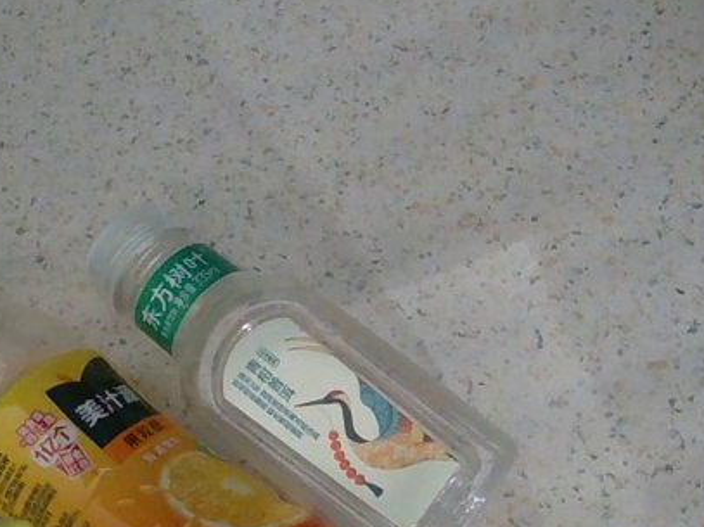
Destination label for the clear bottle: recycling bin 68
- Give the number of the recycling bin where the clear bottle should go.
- Bin 68
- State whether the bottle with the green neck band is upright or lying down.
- Lying down
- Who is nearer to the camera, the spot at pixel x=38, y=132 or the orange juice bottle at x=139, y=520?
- The orange juice bottle at x=139, y=520 is nearer.
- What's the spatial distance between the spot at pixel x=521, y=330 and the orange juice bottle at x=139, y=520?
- Best guess: 6.0 inches.
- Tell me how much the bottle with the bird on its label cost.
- I can't tell what it cost from the photo.
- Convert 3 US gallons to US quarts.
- 3 US gallons is 12 US quarts.
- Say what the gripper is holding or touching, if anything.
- No gripper is visible, and nothing in view appears to be held.
